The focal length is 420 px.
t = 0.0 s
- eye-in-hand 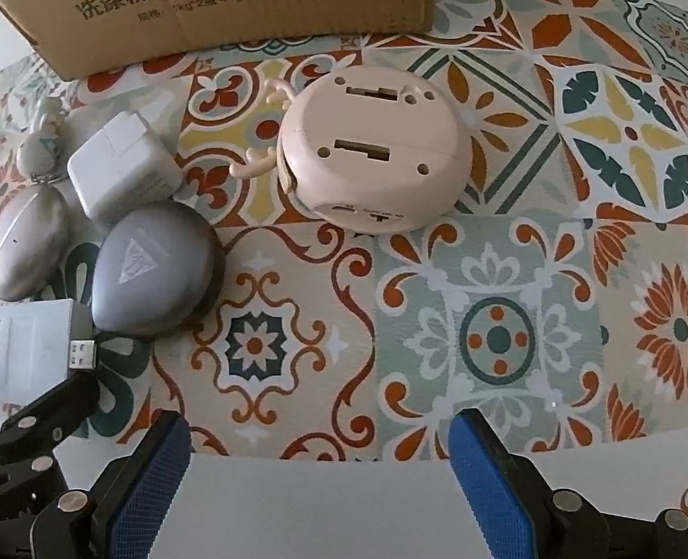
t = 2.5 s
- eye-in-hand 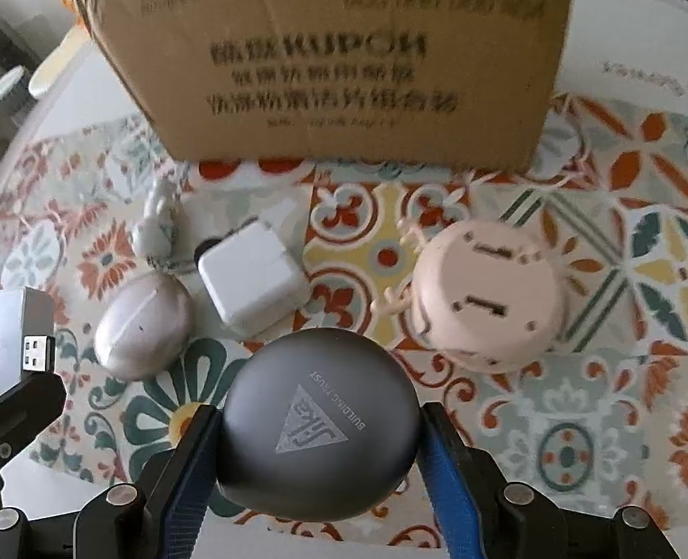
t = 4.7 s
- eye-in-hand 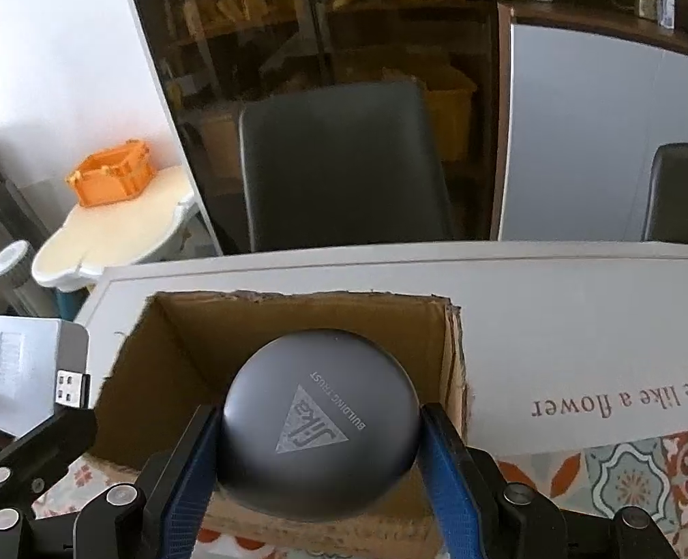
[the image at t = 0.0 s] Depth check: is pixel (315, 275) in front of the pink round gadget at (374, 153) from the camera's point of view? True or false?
false
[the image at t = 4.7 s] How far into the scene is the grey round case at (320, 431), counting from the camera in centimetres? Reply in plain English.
The camera sees the grey round case at (320, 431) at a depth of 9.6cm.
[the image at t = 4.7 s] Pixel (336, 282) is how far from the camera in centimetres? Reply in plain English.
Pixel (336, 282) has a depth from the camera of 51.8cm.
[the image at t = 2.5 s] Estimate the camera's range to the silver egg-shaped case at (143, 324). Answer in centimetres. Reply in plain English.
In camera coordinates, the silver egg-shaped case at (143, 324) has a depth of 19.0cm.
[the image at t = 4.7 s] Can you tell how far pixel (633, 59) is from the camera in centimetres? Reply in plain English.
The distance between the lens and pixel (633, 59) is 67.1cm.
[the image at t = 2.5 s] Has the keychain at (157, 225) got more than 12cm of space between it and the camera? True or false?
true
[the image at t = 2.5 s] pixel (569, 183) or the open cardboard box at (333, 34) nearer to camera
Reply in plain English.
Of the two, pixel (569, 183) and the open cardboard box at (333, 34), the one nearest the camera is the open cardboard box at (333, 34).
